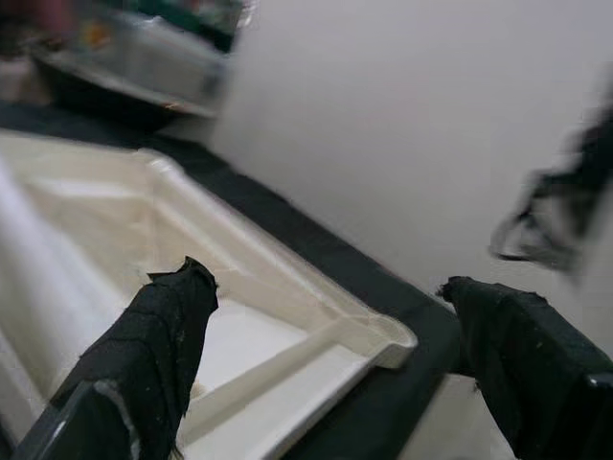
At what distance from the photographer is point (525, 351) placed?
0.073 m

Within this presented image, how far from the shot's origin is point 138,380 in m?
0.064

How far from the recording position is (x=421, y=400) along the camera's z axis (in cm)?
41.8

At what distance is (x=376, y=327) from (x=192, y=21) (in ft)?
2.770

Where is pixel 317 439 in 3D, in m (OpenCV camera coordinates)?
(0.007, 0.164, 0.306)

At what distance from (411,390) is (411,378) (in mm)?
21

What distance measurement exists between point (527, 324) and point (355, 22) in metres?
0.906

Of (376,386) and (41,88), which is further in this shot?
(41,88)

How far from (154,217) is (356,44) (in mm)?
607

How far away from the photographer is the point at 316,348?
1.248 ft

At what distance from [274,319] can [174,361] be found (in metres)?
0.363

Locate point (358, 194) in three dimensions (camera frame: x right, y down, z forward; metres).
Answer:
(0.110, -0.081, 0.861)

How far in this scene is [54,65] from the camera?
812 millimetres

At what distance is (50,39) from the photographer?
3.127 ft

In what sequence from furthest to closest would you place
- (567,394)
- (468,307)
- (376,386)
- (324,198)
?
1. (324,198)
2. (376,386)
3. (468,307)
4. (567,394)

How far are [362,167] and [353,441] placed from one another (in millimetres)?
621

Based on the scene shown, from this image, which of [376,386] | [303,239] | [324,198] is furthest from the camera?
[324,198]

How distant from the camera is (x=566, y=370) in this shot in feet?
0.209

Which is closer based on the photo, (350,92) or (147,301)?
(147,301)

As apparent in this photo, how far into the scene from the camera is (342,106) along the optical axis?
0.869 m

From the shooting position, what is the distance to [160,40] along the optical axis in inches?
32.61

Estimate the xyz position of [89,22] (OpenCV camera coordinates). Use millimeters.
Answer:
(-485, -461, 861)

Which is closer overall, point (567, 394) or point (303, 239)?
point (567, 394)
